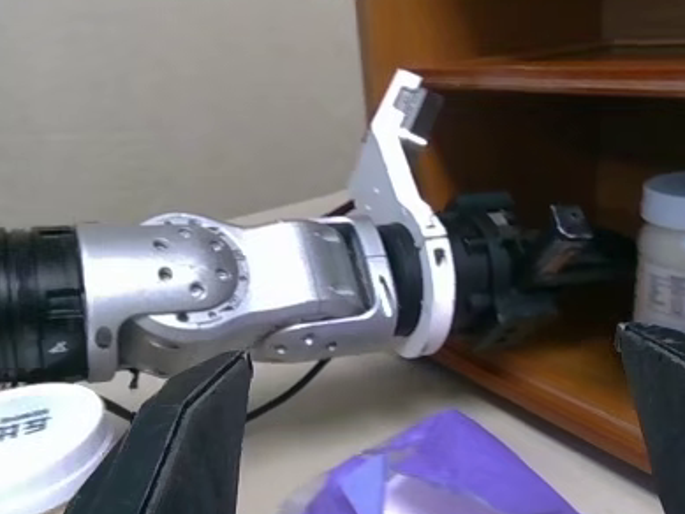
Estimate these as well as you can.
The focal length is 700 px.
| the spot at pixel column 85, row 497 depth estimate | 72 mm. |
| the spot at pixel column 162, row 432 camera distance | 81 mm. |
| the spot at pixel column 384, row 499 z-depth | 179 mm. |
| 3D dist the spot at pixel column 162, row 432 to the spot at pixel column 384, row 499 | 111 mm. |
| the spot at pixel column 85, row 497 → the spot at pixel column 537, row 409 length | 274 mm. |
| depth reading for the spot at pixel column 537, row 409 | 316 mm. |
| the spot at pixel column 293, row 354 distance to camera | 267 mm. |
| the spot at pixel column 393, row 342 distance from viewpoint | 283 mm. |
